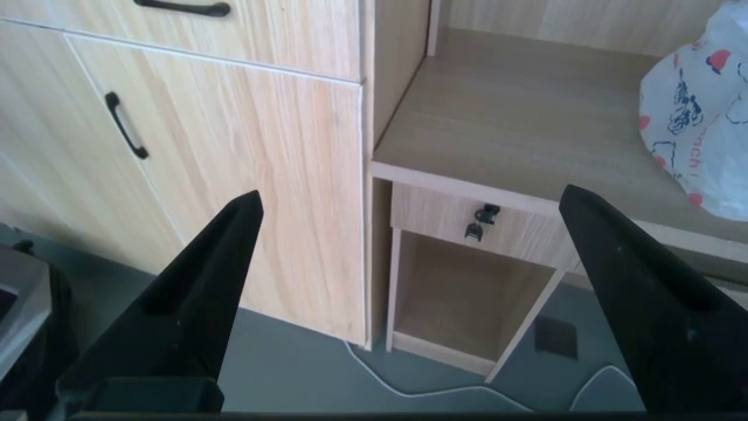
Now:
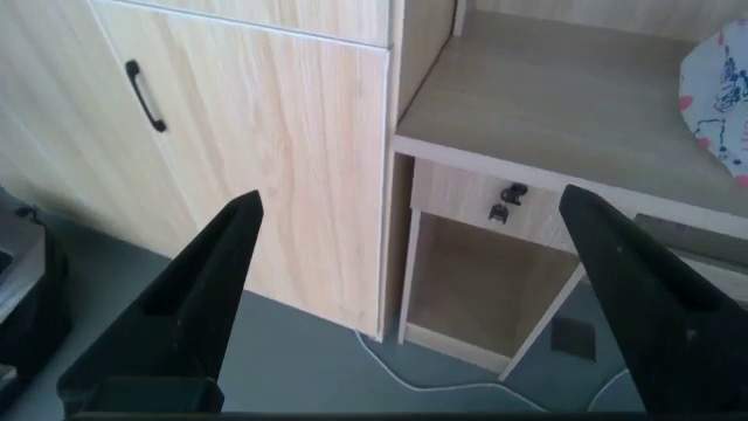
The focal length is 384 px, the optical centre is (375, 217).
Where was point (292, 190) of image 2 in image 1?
[275, 212]
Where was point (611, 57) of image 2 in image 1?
[578, 74]
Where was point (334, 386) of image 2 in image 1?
[325, 396]
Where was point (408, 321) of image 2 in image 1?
[395, 330]
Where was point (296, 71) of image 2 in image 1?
[273, 103]
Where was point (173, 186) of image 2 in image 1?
[157, 209]
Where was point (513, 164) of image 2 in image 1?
[485, 187]
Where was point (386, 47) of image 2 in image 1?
[358, 82]
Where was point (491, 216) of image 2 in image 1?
[467, 234]
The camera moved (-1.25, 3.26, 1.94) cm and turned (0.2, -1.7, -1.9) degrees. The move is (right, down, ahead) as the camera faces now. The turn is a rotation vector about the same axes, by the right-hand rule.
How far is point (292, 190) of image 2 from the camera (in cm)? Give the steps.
Match in image 1: (275, 212)
Lens distortion: small
With the camera's turn undone = (275, 212) rotated by (-0.2, 1.7, 1.9) degrees = (287, 210)
Shift in y = 210 - 190 = 20 px
Pixels from centre = 210 - 217 = -7 px
Depth = (focal length * move down - pixels from centre * move ahead) / shift = (384 * 3.26 - (-7) * 1.94) / 20 = (1251.84 - (-13.58)) / 20 = 1265.42 / 20 = 63.3 cm
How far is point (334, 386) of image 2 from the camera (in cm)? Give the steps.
Match in image 1: (325, 396)
Lens distortion: small
With the camera's turn undone = (325, 396) rotated by (-0.2, 1.7, 1.9) degrees = (331, 395)
Shift in y = 395 - 386 = 9 px, too small to triangulate
Depth by eye ~ 90.5 cm
